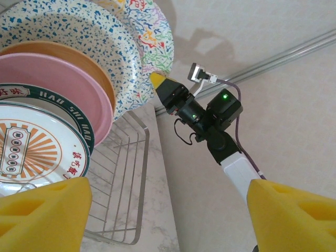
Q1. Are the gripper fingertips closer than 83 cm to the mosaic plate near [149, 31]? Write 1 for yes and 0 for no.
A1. 1

